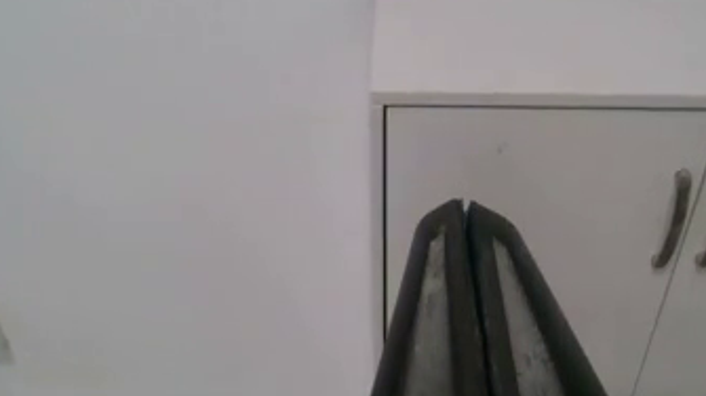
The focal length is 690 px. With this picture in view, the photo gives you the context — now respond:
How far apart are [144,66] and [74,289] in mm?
327

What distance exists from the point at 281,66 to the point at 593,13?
30.5cm

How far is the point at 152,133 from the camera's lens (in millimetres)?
758

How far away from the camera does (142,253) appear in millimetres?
849

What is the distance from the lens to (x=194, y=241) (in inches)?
32.90

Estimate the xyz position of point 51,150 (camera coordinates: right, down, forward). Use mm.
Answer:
(-319, -49, 774)

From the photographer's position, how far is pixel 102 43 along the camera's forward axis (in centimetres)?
70.5

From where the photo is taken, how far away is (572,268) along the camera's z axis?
51.4 cm

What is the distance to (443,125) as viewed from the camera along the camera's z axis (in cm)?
44.4

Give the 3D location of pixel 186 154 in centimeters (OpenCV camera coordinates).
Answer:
(-17.6, -4.5, 76.9)

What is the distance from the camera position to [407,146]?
0.452 meters

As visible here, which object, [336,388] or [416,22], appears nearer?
[416,22]

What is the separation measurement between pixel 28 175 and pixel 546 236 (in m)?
0.580

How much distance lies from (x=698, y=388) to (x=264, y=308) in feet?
1.708

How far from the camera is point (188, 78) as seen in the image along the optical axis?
72.1 centimetres

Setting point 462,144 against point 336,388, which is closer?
point 462,144

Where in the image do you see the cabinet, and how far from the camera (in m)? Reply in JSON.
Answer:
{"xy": [688, 47], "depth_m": 0.493}

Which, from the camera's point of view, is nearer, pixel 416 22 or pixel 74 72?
pixel 416 22
